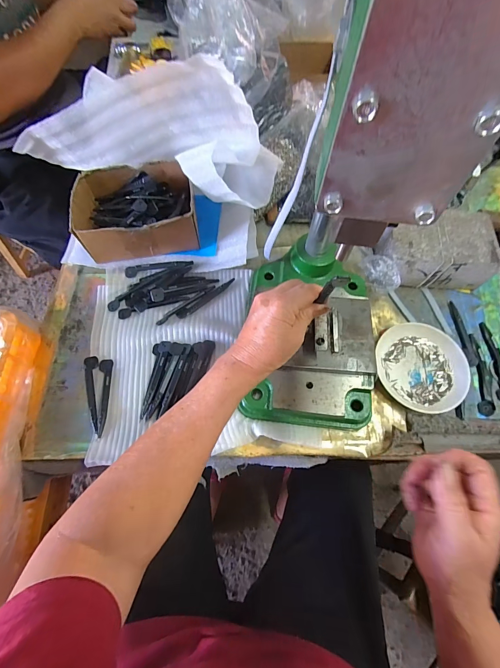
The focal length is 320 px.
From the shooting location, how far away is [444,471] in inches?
10.12

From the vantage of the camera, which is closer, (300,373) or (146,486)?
(146,486)

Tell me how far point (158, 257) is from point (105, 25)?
43.1cm

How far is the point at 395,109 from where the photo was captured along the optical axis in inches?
5.80

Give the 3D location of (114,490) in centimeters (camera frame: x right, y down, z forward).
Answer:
(-10.2, 11.7, 24.1)

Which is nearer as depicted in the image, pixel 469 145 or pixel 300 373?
pixel 469 145

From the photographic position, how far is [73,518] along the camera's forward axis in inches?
9.06

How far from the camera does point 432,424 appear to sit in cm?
38.8

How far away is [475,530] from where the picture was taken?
24.0 centimetres

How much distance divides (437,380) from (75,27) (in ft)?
2.528

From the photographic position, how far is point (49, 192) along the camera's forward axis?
0.635 m

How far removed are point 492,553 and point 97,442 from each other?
375 millimetres

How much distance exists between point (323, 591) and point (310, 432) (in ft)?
0.595

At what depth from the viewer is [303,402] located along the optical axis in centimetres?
36.7

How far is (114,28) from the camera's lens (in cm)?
55.6

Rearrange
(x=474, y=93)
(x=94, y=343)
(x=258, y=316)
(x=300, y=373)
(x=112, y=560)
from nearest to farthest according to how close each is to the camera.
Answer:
(x=474, y=93), (x=112, y=560), (x=258, y=316), (x=300, y=373), (x=94, y=343)

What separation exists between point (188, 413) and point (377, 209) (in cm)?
21.6

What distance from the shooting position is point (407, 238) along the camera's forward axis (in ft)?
1.448

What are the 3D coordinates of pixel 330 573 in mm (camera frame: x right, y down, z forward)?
(96, 284, 381)

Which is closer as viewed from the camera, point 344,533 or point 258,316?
point 258,316

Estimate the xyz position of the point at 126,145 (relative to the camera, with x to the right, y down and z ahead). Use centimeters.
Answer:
(-17.5, -26.7, 45.5)

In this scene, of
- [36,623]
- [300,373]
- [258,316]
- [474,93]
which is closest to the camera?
[474,93]

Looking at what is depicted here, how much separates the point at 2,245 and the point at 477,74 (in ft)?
3.724
